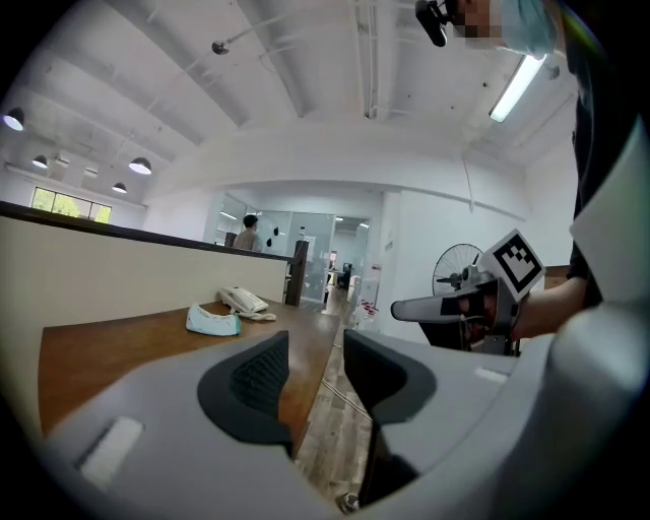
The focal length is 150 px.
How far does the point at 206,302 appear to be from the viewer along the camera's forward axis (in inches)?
24.32

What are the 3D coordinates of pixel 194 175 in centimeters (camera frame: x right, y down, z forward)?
(-305.3, -200.0, 279.2)

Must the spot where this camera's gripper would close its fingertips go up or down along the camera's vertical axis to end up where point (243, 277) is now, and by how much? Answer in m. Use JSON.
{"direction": "down", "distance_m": 0.068}

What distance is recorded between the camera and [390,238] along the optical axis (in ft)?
7.952

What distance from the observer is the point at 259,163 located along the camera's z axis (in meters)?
2.374

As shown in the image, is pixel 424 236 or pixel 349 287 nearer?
pixel 424 236

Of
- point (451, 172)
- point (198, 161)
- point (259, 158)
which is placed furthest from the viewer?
point (198, 161)

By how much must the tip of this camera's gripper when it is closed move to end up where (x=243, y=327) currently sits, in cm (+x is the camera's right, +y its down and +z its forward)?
(-29.9, 20.6, 39.7)

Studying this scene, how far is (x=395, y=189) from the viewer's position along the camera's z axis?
191.5 centimetres

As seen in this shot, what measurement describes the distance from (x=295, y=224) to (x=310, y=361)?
419.8 centimetres

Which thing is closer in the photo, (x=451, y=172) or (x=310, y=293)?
(x=451, y=172)

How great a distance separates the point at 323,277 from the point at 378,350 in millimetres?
3980

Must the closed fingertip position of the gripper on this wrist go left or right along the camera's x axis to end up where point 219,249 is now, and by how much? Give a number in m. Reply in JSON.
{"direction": "left", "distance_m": 0.521}

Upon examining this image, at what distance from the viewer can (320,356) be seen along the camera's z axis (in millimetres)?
418

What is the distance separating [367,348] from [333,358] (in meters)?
1.818

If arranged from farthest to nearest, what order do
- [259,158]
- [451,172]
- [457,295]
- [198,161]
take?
[198,161]
[259,158]
[451,172]
[457,295]

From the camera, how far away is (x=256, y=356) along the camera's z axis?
7.3 cm

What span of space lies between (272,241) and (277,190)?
1.520 meters

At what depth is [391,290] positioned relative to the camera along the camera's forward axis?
1831 mm

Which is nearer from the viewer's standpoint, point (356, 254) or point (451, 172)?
point (451, 172)

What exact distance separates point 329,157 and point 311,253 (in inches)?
99.53

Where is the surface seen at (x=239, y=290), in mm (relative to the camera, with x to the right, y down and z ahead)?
(-438, 176, 751)

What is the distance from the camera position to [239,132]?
8.590 feet

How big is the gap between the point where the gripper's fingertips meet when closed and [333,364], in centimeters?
169.9

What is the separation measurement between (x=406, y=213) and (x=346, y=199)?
237.3 centimetres

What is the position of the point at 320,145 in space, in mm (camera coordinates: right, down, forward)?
(-16, -1805, 2136)

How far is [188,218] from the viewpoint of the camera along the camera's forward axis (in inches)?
114.63
